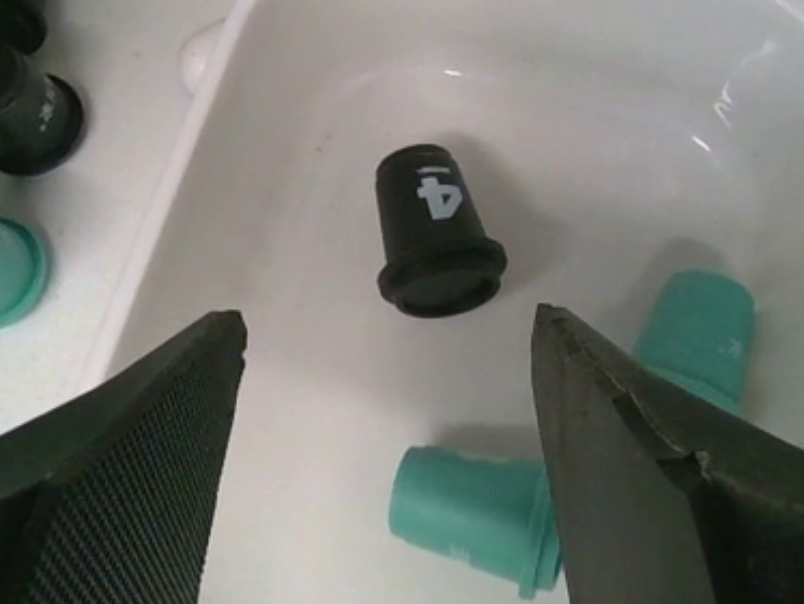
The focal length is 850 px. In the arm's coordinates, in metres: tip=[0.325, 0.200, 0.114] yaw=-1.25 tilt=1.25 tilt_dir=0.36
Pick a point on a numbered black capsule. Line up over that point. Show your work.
Numbered black capsule: at (446, 265)
Spot straight below the gripper: (405, 424)
Gap right in the picture ≈ 0.014 m
Gap up in the picture ≈ 0.035 m
Picture right, in the arm's axes = (cos(yaw), sin(yaw)) = (cos(-1.25), sin(-1.25)) = (0.315, -0.949)
Picture up, in the arm's axes = (-sin(yaw), cos(yaw)) = (0.949, 0.315)
Move = gap right · picture right + gap up · picture up = 0.014 · (0.315, -0.949) + 0.035 · (0.949, 0.315) = (0.038, -0.002) m
New position = tip + move = (0.325, 0.200) + (0.038, -0.002) = (0.363, 0.198) m
Distance to move = √(0.038² + (-0.002)²) = 0.038 m
Lined up already (within 0.02 m)? 0.038 ≥ 0.02, so no
